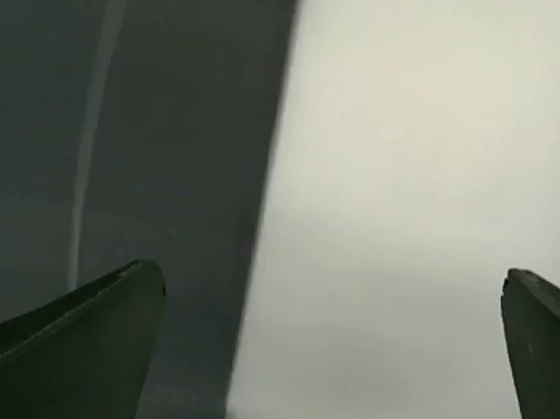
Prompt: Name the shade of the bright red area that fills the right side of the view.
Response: It's off-white, not red.

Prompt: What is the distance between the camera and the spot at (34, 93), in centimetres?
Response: 44.9cm

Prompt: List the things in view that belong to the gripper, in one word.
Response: Fingers

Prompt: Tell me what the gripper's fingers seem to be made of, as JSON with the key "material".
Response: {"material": "plastic or rubber"}

